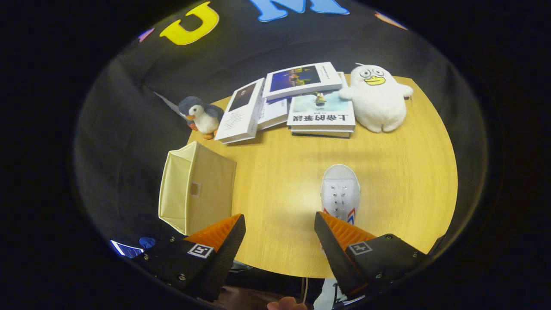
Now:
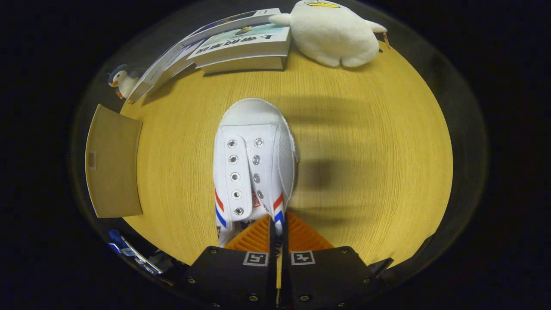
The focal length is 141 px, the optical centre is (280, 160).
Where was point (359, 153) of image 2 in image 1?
[390, 188]
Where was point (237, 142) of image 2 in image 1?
[334, 187]
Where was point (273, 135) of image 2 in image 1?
[351, 184]
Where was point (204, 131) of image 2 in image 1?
[304, 176]
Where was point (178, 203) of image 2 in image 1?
[280, 221]
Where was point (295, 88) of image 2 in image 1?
[357, 151]
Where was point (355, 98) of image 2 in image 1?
[389, 155]
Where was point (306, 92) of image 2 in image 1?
[363, 154]
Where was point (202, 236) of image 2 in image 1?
[296, 242]
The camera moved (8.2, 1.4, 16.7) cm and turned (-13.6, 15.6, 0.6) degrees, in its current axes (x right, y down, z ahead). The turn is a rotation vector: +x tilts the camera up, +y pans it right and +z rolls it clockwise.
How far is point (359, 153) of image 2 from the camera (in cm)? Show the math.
Match in image 1: (390, 188)
Lens distortion: too large to triangulate
Depth ~ 16.5 cm
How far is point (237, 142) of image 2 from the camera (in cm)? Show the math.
Match in image 1: (334, 187)
Lens distortion: too large to triangulate
Depth ~ 12.7 cm
